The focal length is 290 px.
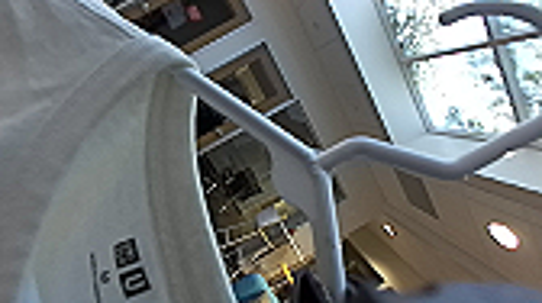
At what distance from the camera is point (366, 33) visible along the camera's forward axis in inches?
118.66

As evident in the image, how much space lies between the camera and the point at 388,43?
3.076 meters

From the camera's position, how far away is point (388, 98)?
10.324 feet

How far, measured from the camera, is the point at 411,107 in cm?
321.1

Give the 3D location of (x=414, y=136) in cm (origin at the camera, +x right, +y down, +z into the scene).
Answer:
(166.4, -25.5, 325.7)

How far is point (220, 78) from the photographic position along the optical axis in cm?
346.3

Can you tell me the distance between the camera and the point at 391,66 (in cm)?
311.3

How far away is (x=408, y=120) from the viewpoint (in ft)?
10.573

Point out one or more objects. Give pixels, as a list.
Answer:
- garment (82, 162)
- hanger (324, 172)

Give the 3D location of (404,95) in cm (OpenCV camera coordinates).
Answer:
(151.8, -71.2, 318.0)

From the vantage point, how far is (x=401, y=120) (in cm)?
320.9
